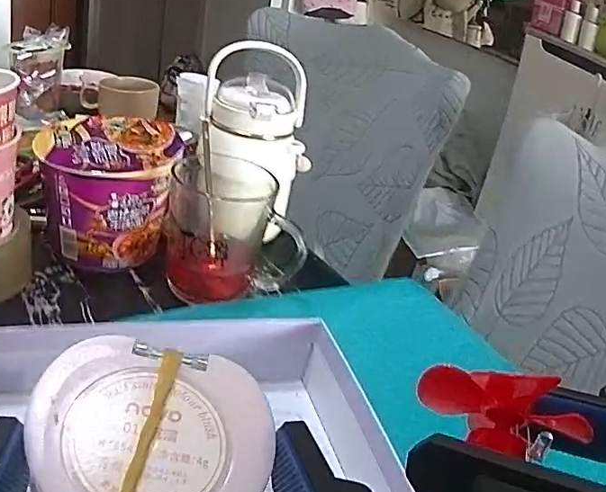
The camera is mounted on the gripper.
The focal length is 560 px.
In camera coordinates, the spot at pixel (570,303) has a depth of 518 mm.
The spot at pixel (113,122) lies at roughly 479 mm from the camera.
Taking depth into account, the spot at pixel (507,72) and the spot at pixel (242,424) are 2012 mm apart.
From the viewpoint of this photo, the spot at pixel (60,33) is 624 mm away.
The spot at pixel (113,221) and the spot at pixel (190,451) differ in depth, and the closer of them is the spot at pixel (190,451).
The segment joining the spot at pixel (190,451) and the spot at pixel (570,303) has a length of 513 mm.
